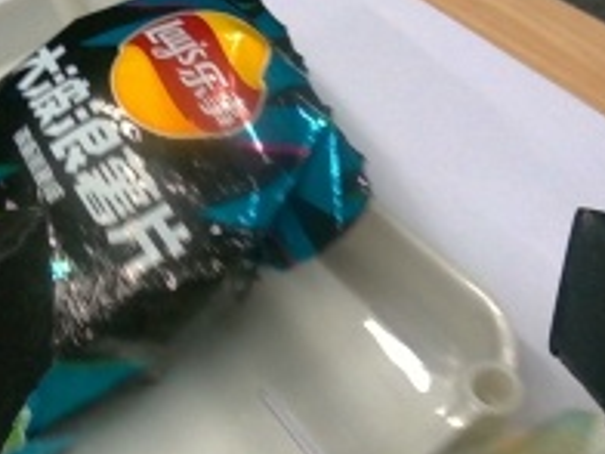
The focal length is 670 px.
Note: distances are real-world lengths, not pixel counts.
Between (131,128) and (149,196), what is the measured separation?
2.6 cm

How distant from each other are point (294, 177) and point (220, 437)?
3.93 inches

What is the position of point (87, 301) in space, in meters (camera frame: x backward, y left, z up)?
(-0.195, 0.064, -0.022)

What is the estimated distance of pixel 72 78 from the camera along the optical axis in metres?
0.23

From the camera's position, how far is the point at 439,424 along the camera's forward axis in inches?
9.32

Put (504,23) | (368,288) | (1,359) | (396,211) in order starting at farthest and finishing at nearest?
(504,23) → (396,211) → (368,288) → (1,359)

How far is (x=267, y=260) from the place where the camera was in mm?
219

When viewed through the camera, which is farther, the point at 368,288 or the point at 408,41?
the point at 408,41

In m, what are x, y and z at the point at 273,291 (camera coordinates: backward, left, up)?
(-0.274, 0.013, -0.026)

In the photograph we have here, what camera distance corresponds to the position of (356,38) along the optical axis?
373 millimetres

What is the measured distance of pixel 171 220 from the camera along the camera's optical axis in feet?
0.67

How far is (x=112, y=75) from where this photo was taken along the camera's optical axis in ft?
0.74

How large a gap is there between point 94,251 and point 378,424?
115 mm

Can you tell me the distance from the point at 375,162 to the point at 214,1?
111 mm

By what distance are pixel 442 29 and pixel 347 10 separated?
5.5cm

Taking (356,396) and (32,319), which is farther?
(356,396)

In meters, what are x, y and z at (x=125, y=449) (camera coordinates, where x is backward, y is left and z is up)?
(-0.238, 0.064, -0.080)

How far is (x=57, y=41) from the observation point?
0.24 meters

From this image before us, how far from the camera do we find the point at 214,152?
0.688ft

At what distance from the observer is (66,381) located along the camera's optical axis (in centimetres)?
19.8

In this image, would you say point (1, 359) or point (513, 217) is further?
point (513, 217)

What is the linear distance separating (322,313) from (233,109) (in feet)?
0.31

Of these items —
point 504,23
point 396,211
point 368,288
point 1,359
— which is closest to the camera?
point 1,359
